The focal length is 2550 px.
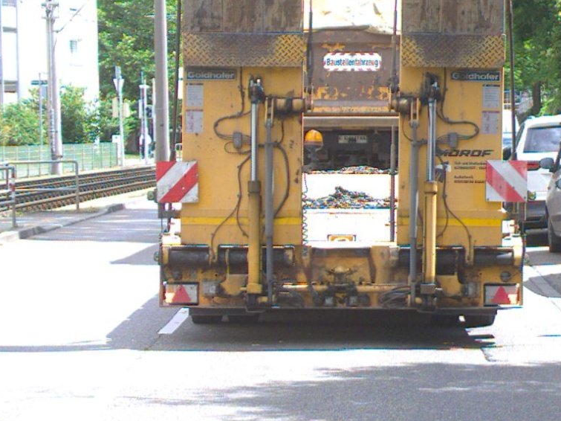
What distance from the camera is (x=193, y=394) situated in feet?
47.7

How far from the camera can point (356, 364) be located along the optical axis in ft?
54.5

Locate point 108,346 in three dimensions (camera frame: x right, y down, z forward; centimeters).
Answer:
(-119, 94, 1775)

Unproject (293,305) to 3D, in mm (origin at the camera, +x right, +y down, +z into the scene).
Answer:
(88, 640, 17353)

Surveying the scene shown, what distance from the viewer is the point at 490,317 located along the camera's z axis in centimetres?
1878

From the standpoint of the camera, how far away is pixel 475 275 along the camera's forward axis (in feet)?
57.0

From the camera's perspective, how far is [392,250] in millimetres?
17434

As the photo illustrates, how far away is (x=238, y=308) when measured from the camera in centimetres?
1749

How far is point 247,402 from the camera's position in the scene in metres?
14.1

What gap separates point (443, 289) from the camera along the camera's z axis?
56.3 feet

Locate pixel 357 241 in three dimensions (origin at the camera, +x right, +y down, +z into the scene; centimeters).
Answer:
(54, 21, 1772)

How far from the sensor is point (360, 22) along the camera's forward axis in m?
28.4
